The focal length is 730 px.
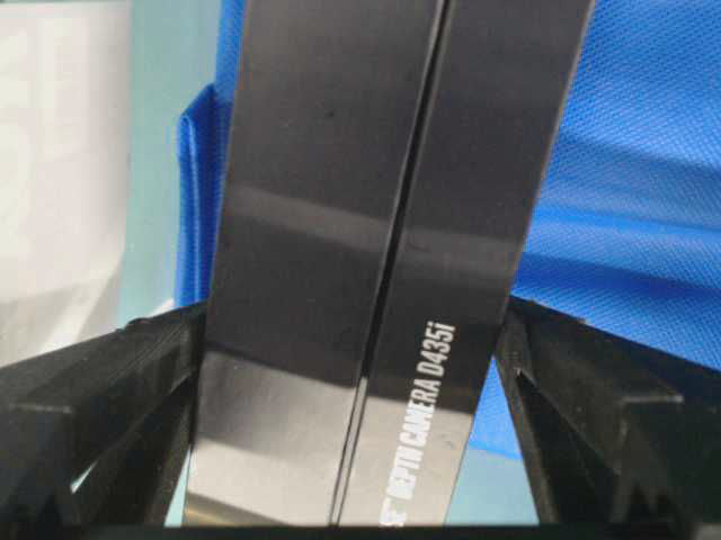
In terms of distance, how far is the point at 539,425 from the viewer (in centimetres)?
13.4

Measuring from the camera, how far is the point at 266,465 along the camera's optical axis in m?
0.141

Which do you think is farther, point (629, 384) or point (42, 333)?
point (42, 333)

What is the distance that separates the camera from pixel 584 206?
0.197 m

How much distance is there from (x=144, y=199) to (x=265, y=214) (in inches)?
2.63

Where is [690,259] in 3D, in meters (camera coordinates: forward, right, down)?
(0.198, 0.090, -0.006)

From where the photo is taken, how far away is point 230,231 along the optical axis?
0.124 m

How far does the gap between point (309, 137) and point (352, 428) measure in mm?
54

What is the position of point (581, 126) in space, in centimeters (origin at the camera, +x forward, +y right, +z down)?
(18.7, 5.7, -3.9)

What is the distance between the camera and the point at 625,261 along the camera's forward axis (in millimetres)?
203

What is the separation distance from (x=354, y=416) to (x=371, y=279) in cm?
2.8

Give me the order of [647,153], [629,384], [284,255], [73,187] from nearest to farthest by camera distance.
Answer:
[629,384], [284,255], [73,187], [647,153]

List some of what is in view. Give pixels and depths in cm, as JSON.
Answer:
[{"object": "black box", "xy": [372, 258], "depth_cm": 12.2}]

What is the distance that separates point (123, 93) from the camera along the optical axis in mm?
153

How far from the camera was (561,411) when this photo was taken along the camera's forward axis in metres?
0.128

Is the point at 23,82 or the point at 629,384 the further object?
the point at 23,82

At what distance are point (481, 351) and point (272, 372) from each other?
1.49 inches

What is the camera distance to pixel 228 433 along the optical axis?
0.459 feet
